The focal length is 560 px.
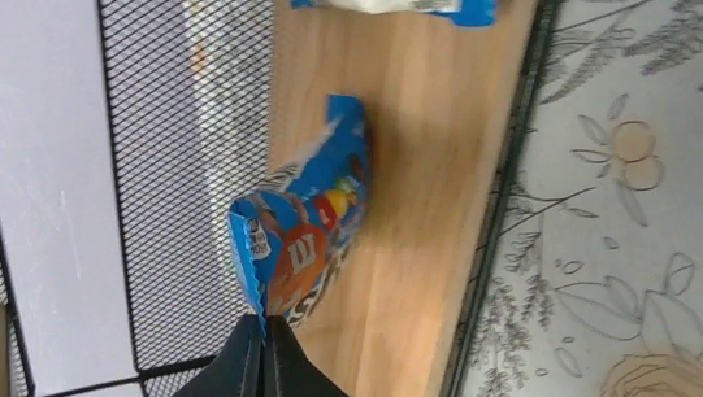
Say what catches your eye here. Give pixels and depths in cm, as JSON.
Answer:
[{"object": "blue candy bag", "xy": [302, 235], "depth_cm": 15.3}]

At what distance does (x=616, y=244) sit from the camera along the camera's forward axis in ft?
0.500

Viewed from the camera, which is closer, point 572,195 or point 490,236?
point 572,195

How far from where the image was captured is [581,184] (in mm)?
160

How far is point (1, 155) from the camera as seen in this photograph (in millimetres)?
421

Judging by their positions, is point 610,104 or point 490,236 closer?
point 610,104

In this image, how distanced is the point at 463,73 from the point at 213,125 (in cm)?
29.3

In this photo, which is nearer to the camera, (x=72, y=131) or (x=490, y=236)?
(x=490, y=236)

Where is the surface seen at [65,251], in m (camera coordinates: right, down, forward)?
(-0.242, 0.044, 0.444)

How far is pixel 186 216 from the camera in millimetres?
492

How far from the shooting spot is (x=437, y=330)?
7.69 inches

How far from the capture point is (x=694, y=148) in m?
0.135

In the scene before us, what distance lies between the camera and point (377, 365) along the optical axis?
23.0 centimetres

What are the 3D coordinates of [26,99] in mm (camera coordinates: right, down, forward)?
(-265, -82, 431)

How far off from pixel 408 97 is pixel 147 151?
0.342 m

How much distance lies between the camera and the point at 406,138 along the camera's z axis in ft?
0.650

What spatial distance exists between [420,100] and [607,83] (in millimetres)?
57

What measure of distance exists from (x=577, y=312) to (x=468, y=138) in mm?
59
